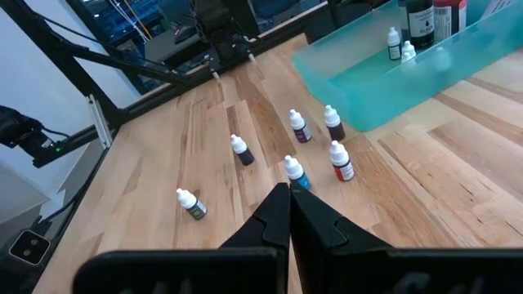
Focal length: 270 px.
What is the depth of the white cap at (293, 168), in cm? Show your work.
Real span ~ 2.7 cm
Endpoints: (287, 155), (298, 178)
Span in pixels = sqrt((298 - 287)**2 + (178 - 155)**2) = 25 px
Depth = focal length * real span / span in pixels = 270 * 2.7 / 25 = 29.2 cm
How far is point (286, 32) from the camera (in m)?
0.715
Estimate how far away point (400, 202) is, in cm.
24.0
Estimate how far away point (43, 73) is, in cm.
249.5
